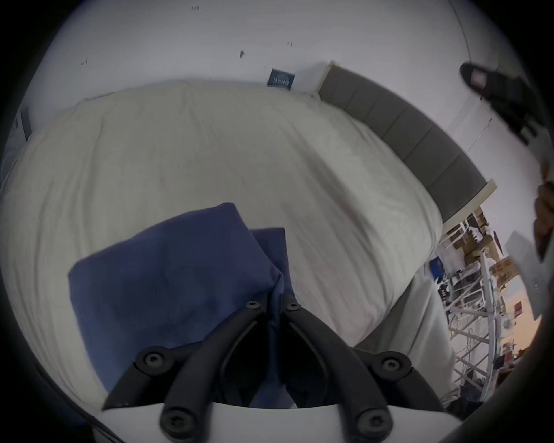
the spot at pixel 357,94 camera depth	667 millimetres.
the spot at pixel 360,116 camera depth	698 millimetres.
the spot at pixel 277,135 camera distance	360 millimetres.
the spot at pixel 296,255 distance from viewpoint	209 millimetres.
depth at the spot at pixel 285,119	436 millimetres.
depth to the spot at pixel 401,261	278 millimetres.
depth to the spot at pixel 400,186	464 millimetres.
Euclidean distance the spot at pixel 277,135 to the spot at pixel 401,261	401 millimetres.
